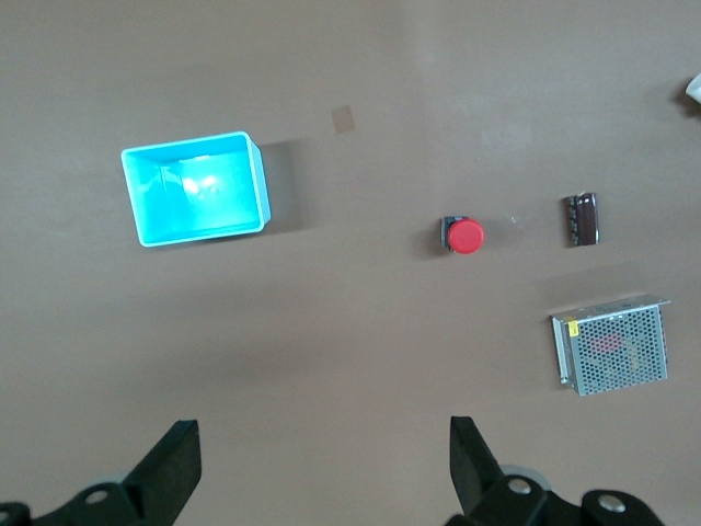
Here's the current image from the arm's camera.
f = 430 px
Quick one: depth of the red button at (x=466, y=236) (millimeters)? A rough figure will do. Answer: Approximately 455 mm.
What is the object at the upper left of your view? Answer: It's an open, bright blue rectangular tray or bin.
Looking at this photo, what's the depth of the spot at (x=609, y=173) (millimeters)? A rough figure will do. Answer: 516 mm or so.
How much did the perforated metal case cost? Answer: I can't tell its price from the photo.
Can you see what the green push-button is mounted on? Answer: The button is red, not green; its base looks dark.
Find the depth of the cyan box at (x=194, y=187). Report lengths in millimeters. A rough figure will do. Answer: About 532 mm.
